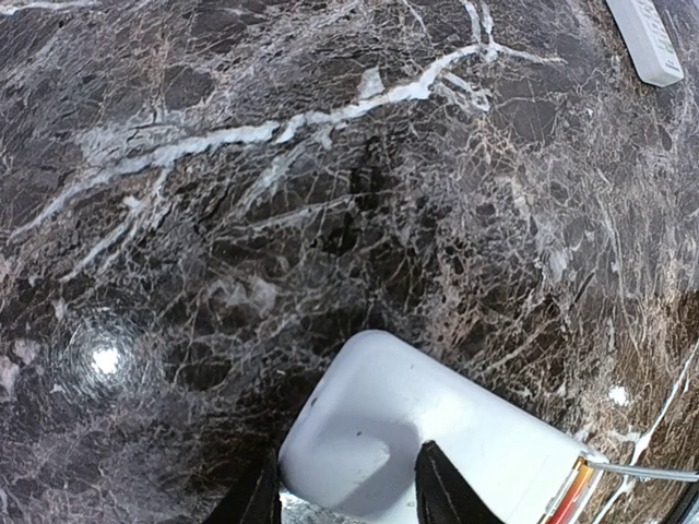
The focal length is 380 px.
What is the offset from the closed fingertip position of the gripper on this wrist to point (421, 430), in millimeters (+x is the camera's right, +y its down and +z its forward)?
(20, -8, 3)

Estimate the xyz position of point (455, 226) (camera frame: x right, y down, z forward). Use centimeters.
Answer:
(3.8, -1.2, 11.9)

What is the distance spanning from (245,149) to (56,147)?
0.06 m

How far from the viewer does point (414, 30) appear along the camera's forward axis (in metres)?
0.12

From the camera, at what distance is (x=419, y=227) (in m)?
0.12

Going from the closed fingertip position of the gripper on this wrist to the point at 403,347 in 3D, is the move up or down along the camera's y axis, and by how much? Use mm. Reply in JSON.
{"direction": "up", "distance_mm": 32}

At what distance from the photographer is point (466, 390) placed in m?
0.10

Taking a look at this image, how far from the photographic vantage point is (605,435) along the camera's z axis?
136mm

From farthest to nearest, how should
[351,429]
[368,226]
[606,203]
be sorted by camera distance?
1. [606,203]
2. [368,226]
3. [351,429]

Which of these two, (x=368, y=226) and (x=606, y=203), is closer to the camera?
(x=368, y=226)

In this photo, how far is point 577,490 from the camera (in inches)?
4.49

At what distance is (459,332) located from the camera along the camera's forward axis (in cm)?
11.8

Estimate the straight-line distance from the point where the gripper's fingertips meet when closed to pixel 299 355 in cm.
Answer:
3.4

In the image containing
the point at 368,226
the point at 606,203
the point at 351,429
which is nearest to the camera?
the point at 351,429

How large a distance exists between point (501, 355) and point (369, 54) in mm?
114

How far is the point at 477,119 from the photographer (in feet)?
0.40

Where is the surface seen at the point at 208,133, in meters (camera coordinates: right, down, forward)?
(-0.039, -0.038, 0.102)

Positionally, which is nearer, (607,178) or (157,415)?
(157,415)

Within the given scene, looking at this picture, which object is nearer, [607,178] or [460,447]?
[460,447]

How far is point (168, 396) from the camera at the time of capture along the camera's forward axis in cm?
9.7

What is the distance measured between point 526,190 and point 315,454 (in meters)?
0.11

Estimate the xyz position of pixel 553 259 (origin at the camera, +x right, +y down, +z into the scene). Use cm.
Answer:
(8.2, -0.1, 12.8)

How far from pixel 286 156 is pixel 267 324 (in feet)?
0.16

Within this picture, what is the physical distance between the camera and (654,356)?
5.73 inches

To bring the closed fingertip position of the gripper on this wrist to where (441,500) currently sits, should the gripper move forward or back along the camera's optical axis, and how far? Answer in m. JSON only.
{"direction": "back", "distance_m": 0.027}

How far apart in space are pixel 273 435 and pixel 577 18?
237 mm

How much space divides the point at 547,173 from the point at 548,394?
0.287 feet
